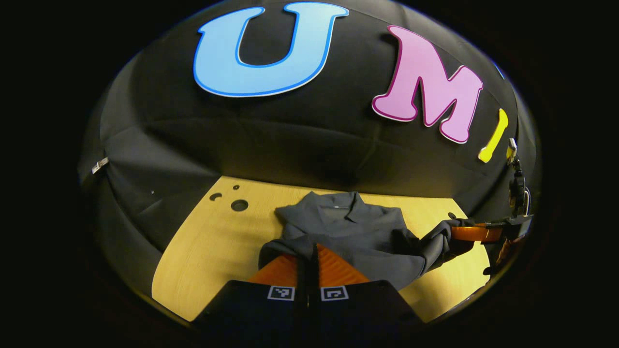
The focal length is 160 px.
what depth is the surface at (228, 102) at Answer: ~27.4 centimeters
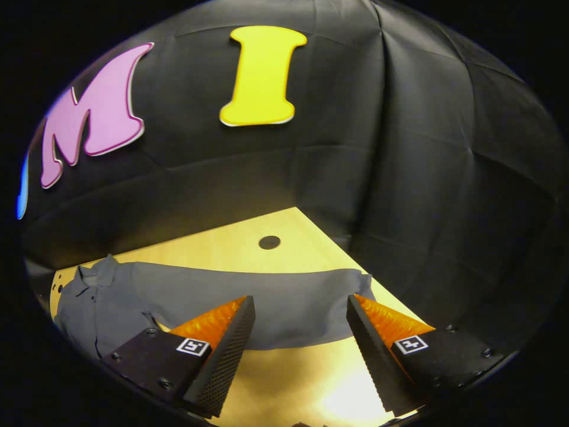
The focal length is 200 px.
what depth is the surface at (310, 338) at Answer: ~21.8 centimeters
